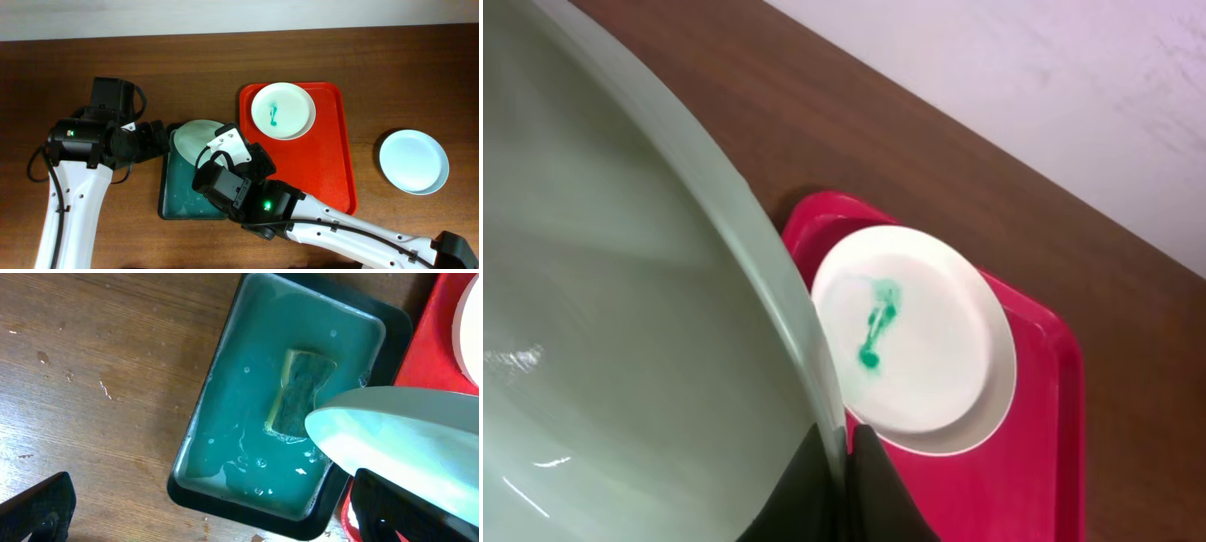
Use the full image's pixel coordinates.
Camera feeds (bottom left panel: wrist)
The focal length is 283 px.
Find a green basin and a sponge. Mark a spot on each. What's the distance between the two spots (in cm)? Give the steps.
Green basin: pixel (223, 378), depth ≈ 31.6 cm
Sponge: pixel (299, 394), depth ≈ 31.1 cm
Gap across the image ≈ 8.6 cm
Depth gap = 31.6 − 31.1 = 0.5 cm
Total distance = √(gap across the image² + depth gap²) = √(8.6² + 0.5²) = 8.6 cm
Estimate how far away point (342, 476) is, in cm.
33.2
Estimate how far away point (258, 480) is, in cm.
33.6
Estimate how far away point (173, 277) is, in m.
0.304
